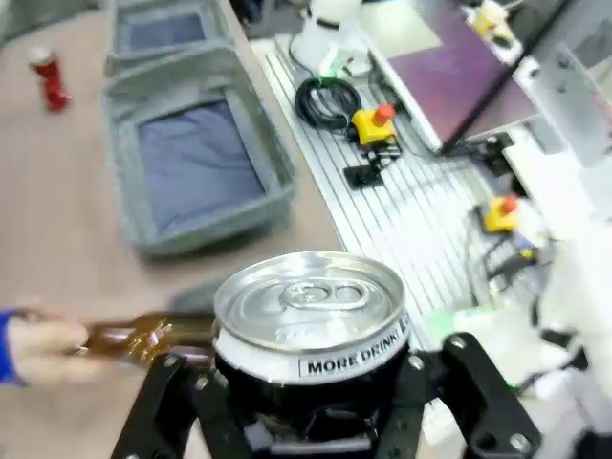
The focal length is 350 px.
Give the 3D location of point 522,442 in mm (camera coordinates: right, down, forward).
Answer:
(54, 52, 63)

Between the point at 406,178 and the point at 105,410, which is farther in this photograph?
the point at 406,178

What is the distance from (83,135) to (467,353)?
2.025 ft

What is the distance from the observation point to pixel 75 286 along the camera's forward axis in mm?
399

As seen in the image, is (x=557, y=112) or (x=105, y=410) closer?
(x=105, y=410)

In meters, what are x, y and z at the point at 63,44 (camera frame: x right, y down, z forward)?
(-0.555, -0.435, 0.566)

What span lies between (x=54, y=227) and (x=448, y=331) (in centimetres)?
71.3

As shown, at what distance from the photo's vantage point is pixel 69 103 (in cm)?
50.8

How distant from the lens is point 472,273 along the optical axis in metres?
0.70

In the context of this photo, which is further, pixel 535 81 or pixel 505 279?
pixel 535 81

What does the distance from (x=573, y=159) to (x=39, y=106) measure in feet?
4.46

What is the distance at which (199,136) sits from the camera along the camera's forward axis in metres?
0.53

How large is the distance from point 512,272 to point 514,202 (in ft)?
0.52

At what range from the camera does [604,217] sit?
728mm

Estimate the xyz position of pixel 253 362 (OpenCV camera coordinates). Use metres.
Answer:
(-0.015, 0.038, 0.098)

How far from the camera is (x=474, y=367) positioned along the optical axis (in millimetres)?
95

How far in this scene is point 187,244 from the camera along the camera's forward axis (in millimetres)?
401

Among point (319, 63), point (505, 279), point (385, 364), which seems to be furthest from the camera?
point (319, 63)

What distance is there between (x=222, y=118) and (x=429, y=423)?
0.67 metres

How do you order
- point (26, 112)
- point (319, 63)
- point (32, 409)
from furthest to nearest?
point (319, 63) → point (26, 112) → point (32, 409)

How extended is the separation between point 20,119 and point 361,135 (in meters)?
0.72

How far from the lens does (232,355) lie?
103 millimetres

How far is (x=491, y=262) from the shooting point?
0.71 metres
